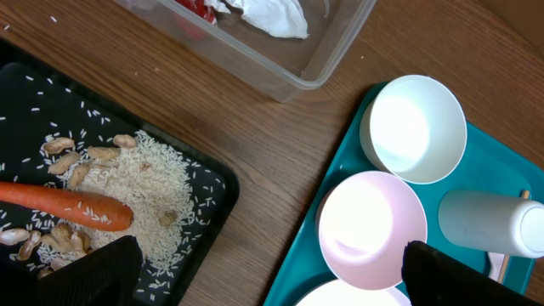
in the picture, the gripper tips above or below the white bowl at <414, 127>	below
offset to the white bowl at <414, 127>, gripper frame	right 178 mm / down 50 mm / forward 256 mm
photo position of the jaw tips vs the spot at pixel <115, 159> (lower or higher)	lower
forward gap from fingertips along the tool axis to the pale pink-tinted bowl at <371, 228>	182 mm
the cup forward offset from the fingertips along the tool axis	154 mm
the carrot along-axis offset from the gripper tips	131 mm
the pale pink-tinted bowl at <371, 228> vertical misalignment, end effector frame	down 149 mm
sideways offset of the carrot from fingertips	left 186 mm
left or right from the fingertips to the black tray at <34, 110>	left
